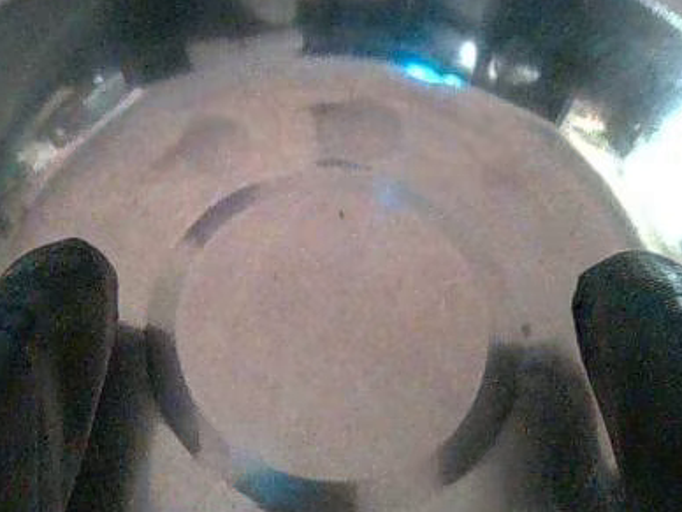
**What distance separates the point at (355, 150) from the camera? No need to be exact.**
0.13 meters.

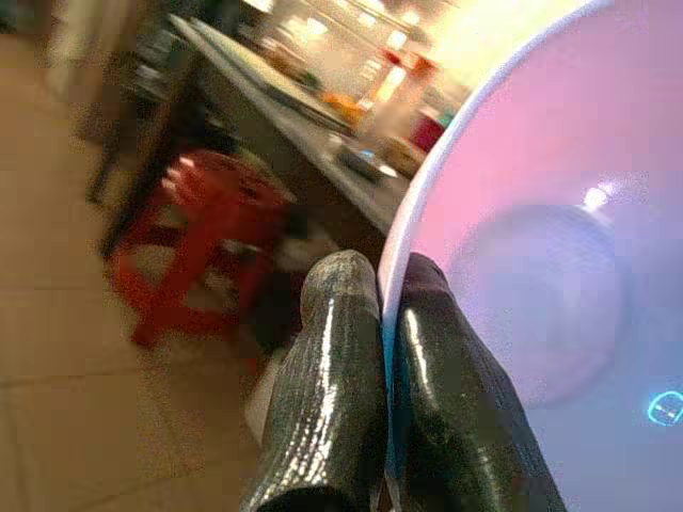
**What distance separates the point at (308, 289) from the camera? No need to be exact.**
0.08 meters.

